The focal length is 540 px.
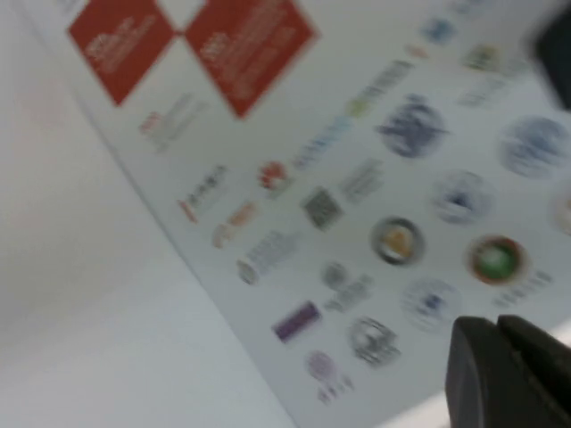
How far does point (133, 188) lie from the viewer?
26.5 centimetres

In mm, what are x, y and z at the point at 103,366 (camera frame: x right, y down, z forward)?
(-76, 62, 232)

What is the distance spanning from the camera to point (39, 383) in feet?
0.74

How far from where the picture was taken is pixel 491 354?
92mm

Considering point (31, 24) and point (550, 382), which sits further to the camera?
point (31, 24)

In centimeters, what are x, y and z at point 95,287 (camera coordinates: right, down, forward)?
(-8.3, 3.0, 24.3)

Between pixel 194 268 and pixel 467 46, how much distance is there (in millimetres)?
150

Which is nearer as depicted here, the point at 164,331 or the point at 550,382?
the point at 550,382

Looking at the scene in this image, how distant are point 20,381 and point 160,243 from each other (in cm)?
8.2

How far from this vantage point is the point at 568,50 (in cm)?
13.5

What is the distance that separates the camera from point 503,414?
0.243ft

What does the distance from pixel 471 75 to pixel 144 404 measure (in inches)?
7.21

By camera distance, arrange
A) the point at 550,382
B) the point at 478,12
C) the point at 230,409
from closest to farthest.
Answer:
the point at 550,382
the point at 478,12
the point at 230,409

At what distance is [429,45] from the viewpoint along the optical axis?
0.19 metres

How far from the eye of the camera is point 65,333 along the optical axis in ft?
0.77

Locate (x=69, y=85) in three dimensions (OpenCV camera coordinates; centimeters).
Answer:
(-11.0, -7.0, 28.0)

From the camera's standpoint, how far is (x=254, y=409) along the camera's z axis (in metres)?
0.24

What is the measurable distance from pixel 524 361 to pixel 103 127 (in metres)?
0.23

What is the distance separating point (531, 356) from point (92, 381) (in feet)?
0.62

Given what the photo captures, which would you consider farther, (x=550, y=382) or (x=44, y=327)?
(x=44, y=327)

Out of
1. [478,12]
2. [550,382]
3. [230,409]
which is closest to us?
[550,382]

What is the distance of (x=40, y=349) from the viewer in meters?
0.23

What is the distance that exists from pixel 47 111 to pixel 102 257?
80mm
